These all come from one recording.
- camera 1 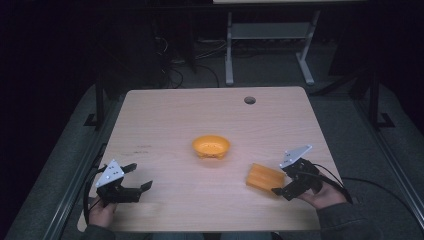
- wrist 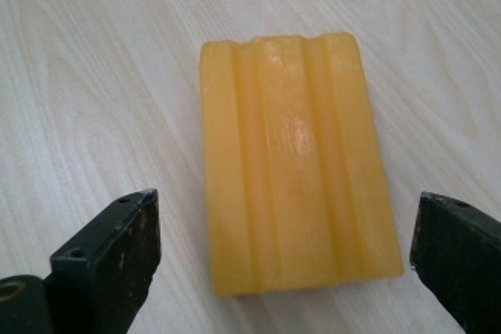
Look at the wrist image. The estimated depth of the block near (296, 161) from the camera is 0.133 m.
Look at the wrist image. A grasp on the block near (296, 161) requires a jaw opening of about 0.071 m.
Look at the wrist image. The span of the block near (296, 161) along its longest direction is 0.106 m.
